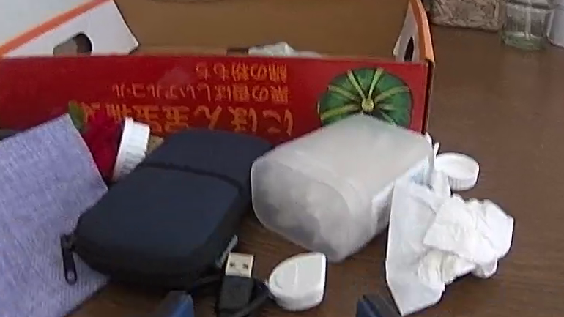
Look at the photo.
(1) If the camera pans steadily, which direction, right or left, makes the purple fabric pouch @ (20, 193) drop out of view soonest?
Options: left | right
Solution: right
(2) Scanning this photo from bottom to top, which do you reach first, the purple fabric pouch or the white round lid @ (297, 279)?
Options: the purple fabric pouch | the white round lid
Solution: the white round lid
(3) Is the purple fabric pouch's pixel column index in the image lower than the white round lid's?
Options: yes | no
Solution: yes
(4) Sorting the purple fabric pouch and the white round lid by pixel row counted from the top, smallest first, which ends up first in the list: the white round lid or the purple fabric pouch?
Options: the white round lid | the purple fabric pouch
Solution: the purple fabric pouch
